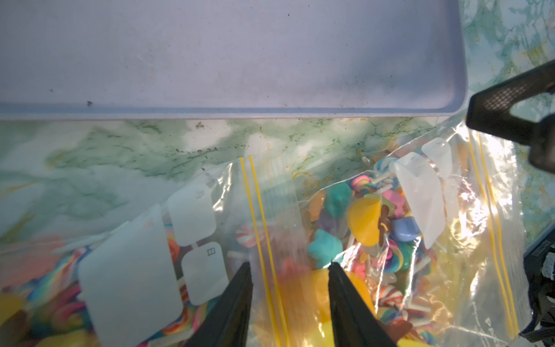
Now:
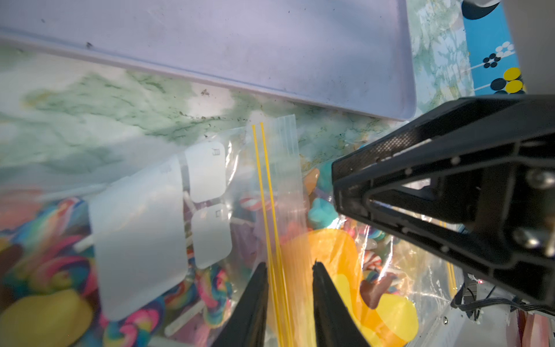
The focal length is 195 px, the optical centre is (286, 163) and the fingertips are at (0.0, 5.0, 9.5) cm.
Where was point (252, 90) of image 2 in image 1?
[247, 115]
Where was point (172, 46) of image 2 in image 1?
[163, 86]
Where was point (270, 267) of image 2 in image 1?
[267, 304]
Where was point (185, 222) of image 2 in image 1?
[174, 265]
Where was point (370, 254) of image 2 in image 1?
[387, 288]
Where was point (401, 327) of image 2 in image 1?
out of view
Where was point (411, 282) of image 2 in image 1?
[449, 315]
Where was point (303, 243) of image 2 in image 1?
[301, 282]
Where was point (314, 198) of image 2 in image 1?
[315, 230]
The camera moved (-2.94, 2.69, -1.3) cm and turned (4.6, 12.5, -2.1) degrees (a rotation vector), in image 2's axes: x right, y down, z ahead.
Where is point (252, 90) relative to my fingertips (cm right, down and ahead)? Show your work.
In image 1: (247, 115)
Lens distortion: small
With the camera's turn undone = (247, 115) rotated by (-4.6, -12.5, 2.1) degrees = (203, 126)
Parallax in x = 203 - 252 = -49 px
Pixels from centre = 203 - 286 = -83 px
Depth = (focal length × move right - pixels from centre × move ahead) / parallax = (195 × (-2.94) - (-83) × (-1.3)) / (-49) = (-573.3 - 107.9) / (-49) = -681.2 / (-49) = 13.9 cm
Right of the camera ≈ -2.5 cm
Down from the camera ≈ -4.9 cm
Offset = (right, down, depth) - fingertips = (-2.5, -4.9, 13.9) - (0.0, 5.0, 9.5) = (-2.5, -9.9, 4.4) cm
If I closed now, would that point be between the fingertips? no
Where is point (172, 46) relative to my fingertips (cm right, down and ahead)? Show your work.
In image 1: (163, 86)
Lens distortion: small
With the camera's turn undone = (163, 86) rotated by (-4.6, -12.5, 2.1) degrees = (102, 85)
Parallax in x = 102 - 172 = -70 px
Pixels from centre = 102 - 286 = -184 px
Depth = (focal length × move right - pixels from centre × move ahead) / parallax = (195 × (-2.94) - (-184) × (-1.3)) / (-70) = (-573.3 - 239.2) / (-70) = -812.5 / (-70) = 11.6 cm
Right of the camera ≈ -6.9 cm
Down from the camera ≈ -6.5 cm
Offset = (right, down, depth) - fingertips = (-6.9, -6.5, 11.6) - (0.0, 5.0, 9.5) = (-6.9, -11.5, 2.1) cm
If I closed now, would that point be between the fingertips? no
